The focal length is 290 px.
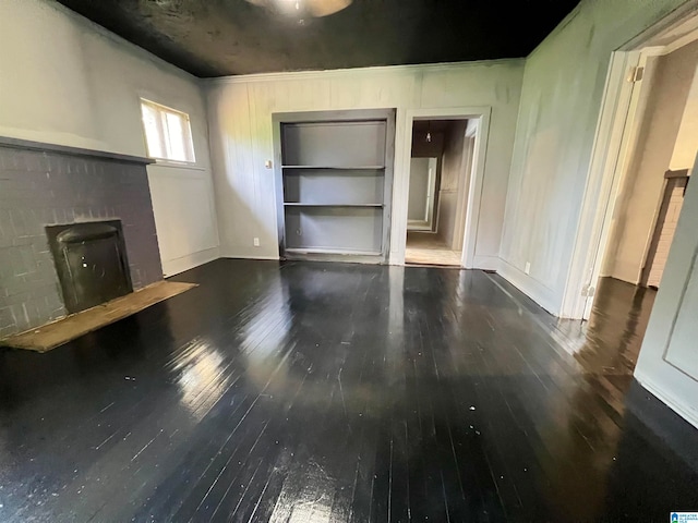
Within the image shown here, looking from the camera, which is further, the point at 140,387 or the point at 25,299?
the point at 25,299

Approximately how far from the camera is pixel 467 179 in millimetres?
5469

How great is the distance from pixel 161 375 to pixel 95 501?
789mm

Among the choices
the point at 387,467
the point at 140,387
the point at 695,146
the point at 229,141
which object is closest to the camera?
the point at 387,467

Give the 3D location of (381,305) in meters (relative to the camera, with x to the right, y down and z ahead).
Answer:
(0.32, 0.44, 2.91)

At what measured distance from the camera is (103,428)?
4.59 ft

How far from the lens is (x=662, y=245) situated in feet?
10.9

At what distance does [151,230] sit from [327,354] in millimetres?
2820

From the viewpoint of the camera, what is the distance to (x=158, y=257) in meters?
3.58

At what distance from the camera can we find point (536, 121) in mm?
3217

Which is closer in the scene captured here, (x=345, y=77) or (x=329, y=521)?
(x=329, y=521)

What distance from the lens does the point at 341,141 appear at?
14.2ft

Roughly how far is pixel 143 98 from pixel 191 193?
48.0 inches

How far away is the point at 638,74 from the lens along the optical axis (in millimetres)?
2109

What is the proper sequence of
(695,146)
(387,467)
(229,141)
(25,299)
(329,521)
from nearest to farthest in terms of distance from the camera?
(329,521) < (387,467) < (25,299) < (695,146) < (229,141)

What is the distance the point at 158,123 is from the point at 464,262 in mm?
4562

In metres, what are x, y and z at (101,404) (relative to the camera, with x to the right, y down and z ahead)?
(-1.33, 0.77, 1.56)

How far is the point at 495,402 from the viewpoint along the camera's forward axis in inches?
62.5

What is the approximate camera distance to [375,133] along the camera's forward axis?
4215mm

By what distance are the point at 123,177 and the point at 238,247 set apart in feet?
6.45

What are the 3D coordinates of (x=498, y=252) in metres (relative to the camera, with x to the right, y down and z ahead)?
(2.12, -0.13, 4.10)

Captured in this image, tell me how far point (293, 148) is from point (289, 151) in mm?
84

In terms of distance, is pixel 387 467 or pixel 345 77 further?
pixel 345 77
